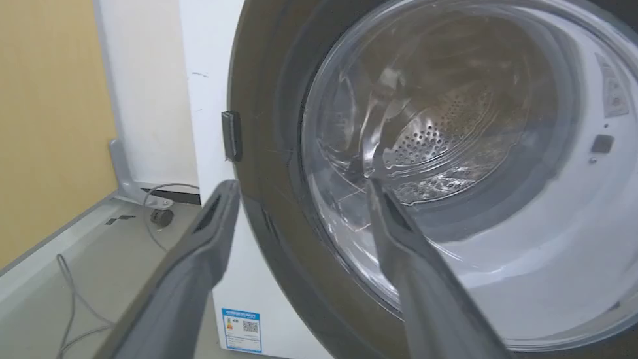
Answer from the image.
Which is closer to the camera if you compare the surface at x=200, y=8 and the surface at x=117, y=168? the surface at x=200, y=8
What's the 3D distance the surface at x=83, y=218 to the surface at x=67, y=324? roughly 36.7 cm
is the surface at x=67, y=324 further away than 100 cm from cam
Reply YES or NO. NO
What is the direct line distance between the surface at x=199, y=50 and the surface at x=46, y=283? roughly 80.7 cm
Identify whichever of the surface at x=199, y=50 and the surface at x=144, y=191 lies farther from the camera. the surface at x=144, y=191
